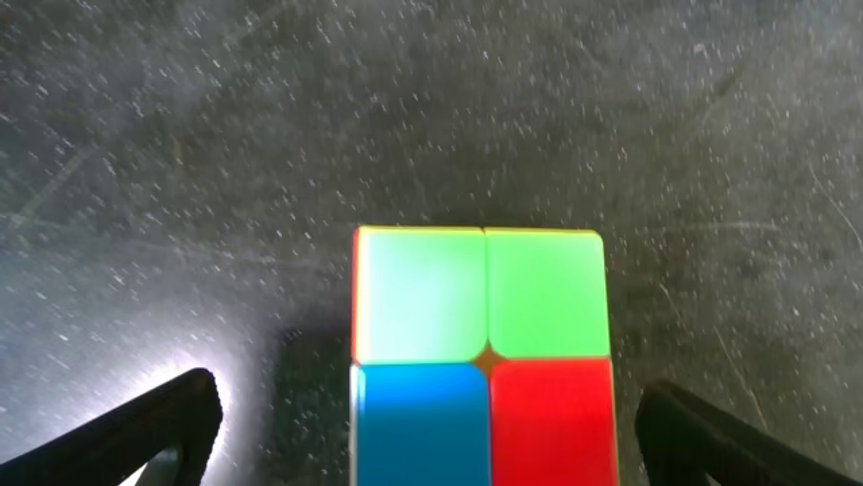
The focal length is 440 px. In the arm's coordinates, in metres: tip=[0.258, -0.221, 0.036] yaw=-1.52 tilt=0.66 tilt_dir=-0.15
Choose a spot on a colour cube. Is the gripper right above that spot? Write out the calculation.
Colour cube: pixel (480, 358)
Spot straight below the gripper: (430, 382)
Offset right in the picture ≈ 0.006 m
Offset up in the picture ≈ 0.008 m
Picture right, in the arm's axes = (cos(yaw), sin(yaw)) = (cos(-1.52), sin(-1.52)) = (0.051, -0.999)
Picture up, in the arm's axes = (-sin(yaw), cos(yaw)) = (0.999, 0.051)
Move = offset right * picture right + offset up * picture up = 0.006 * (0.051, -0.999) + 0.008 * (0.999, 0.051) = (0.008, -0.006) m
New position = tip + move = (0.258, -0.221) + (0.008, -0.006) = (0.266, -0.227) m
Length of the move = sqrt(0.008^2 + (-0.006)^2) = 0.010 m
Lined up (within 0.02 m)? 0.010 < 0.02, so yes
